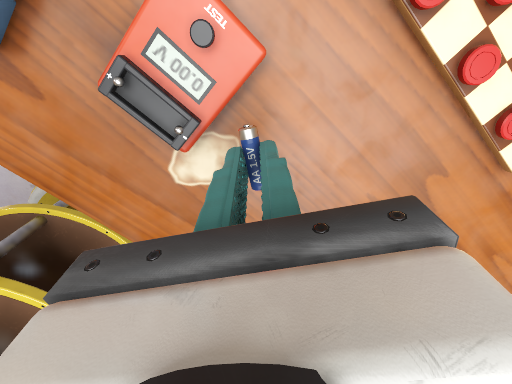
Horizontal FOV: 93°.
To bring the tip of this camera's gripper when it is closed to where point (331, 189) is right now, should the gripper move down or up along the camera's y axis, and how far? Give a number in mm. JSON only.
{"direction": "down", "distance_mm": 23}

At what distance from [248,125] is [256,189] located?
0.157 ft

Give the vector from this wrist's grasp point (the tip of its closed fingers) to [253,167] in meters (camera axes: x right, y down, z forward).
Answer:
(0.000, 0.007, -0.005)

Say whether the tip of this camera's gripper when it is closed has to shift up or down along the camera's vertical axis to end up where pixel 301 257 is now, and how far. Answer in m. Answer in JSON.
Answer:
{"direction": "down", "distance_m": 0.042}

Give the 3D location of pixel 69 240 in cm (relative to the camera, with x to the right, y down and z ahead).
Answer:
(-51.0, 13.3, 66.4)

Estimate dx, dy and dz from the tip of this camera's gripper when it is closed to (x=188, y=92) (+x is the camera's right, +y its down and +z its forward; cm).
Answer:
(-5.4, -5.7, 1.8)

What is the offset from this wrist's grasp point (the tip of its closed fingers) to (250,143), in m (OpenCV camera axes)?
(-0.002, -0.009, -0.010)

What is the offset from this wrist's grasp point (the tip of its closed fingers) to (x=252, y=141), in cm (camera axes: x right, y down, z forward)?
(-0.1, -1.1, -1.1)

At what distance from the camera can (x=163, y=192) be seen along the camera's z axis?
26.4 centimetres

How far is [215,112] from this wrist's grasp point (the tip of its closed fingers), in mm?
61

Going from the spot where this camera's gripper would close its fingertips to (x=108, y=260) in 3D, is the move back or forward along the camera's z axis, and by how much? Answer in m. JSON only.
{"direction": "back", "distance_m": 0.108}

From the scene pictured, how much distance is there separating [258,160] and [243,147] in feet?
0.05

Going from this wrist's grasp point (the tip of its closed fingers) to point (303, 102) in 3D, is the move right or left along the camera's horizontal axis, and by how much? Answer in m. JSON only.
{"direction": "right", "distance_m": 0.046}

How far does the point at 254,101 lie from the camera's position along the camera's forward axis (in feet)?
0.73

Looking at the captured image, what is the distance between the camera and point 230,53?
190 millimetres

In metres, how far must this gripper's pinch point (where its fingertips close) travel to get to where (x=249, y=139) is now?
0.02

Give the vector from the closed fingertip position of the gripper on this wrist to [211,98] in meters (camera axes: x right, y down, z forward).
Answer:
(-0.036, -0.054, 0.021)

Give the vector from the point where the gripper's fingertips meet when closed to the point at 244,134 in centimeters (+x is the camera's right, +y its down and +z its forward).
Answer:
(-0.7, -1.5, -1.2)

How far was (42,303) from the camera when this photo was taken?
1.474 feet
